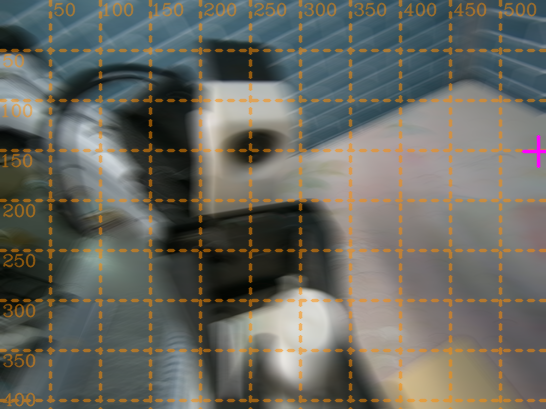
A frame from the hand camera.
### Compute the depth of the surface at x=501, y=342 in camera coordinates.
25.5 centimetres

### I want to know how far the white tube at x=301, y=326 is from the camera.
7.0 centimetres

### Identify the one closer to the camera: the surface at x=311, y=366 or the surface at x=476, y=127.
the surface at x=311, y=366

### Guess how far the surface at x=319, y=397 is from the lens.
6.9 centimetres

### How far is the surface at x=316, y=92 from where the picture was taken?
62.9 centimetres

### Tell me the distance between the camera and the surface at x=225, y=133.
8.7 centimetres

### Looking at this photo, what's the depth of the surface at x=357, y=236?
43.5 centimetres

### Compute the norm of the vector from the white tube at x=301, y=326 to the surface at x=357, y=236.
39.9 centimetres

